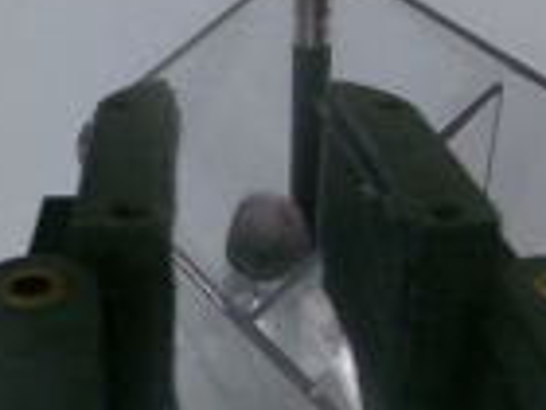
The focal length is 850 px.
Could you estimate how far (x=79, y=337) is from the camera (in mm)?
64

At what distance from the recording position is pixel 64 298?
0.068m

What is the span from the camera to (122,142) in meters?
0.089

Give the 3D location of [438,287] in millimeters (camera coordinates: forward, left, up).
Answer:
(79, -14, -7)

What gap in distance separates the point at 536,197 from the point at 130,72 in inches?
5.10

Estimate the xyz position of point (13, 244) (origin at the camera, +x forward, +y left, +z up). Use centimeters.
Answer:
(24.9, 7.8, -1.2)

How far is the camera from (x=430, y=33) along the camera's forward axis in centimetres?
26.7

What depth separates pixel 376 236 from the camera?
8.5 centimetres

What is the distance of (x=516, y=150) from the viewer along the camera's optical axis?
0.244 metres

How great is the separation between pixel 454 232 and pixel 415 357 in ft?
0.041

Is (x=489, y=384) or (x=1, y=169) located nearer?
(x=489, y=384)

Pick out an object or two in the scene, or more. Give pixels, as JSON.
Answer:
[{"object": "short brush", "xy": [259, 232]}]

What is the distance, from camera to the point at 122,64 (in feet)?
0.910

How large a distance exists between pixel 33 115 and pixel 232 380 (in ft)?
0.366

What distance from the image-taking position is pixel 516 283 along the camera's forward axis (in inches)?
2.91
